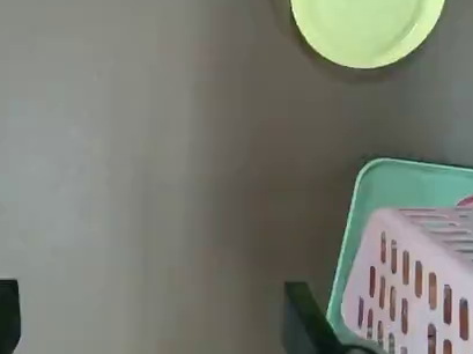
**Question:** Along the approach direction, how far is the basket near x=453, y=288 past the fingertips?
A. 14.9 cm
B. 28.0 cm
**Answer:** A

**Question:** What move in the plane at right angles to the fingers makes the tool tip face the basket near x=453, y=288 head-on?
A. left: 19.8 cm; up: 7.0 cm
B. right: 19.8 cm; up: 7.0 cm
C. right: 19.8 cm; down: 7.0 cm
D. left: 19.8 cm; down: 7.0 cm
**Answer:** C

